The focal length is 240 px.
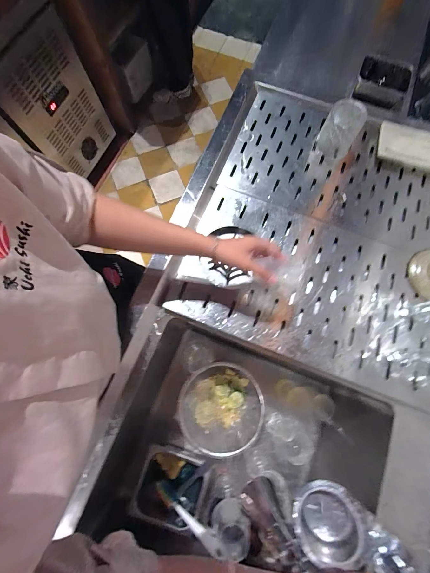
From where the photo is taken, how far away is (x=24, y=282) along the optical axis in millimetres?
192

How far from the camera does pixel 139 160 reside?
1.545 meters

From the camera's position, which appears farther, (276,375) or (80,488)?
(276,375)

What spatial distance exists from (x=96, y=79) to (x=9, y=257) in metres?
1.807

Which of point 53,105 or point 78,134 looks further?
point 78,134

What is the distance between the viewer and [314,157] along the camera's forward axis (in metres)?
0.616

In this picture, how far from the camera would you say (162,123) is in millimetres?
1641

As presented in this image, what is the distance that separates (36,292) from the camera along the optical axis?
200 millimetres

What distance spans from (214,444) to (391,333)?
540 mm

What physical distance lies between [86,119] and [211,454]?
1.546 metres

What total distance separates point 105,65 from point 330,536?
6.907 ft

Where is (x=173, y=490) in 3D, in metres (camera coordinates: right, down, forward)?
(-0.108, 0.539, 0.658)

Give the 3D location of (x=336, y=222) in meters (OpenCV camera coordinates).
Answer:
(0.287, -0.151, 0.563)

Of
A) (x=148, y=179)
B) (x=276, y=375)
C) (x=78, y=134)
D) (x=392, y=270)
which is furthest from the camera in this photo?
(x=148, y=179)

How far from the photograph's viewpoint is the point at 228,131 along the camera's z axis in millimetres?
624

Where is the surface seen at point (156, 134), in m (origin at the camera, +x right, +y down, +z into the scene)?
(-0.378, -0.991, 1.583)

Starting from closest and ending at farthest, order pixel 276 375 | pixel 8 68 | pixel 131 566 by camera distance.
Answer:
pixel 131 566
pixel 276 375
pixel 8 68

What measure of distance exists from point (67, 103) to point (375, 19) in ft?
4.262

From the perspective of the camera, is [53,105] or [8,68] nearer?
[8,68]

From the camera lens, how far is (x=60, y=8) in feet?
3.595

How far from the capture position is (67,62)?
1.005 m

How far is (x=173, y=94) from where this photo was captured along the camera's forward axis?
1.668 m

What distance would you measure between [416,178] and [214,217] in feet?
1.674
